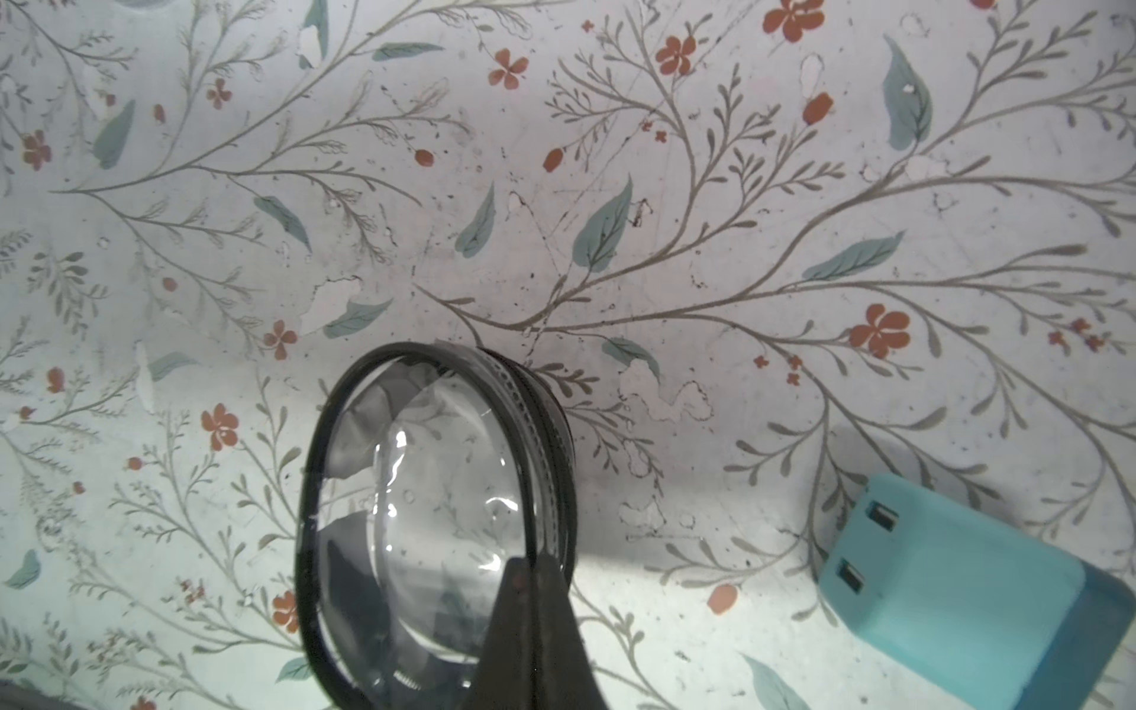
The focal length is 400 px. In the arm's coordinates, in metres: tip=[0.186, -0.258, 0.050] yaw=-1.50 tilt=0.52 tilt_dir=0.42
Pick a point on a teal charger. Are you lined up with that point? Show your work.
Teal charger: pixel (980, 604)
Where the gripper would land: (559, 525)
Gap right in the image ≈ 0.099 m
Gap up in the image ≈ -0.004 m
Image right, in the arm's axes = (cos(yaw), sin(yaw)) = (cos(-1.50), sin(-1.50)) = (0.071, -0.997)
Image up, in the arm's axes = (-sin(yaw), cos(yaw)) = (0.997, 0.071)
Move = gap right × image right + gap up × image up = 0.099 × (0.071, -0.997) + (-0.004) × (0.997, 0.071) = (0.003, -0.099) m
New position = tip + move = (0.186, -0.258) + (0.003, -0.099) = (0.189, -0.357) m
Length of the move = √(0.003² + (-0.099)²) = 0.099 m
Lined up (within 0.02 m)? 0.099 ≥ 0.02, so no
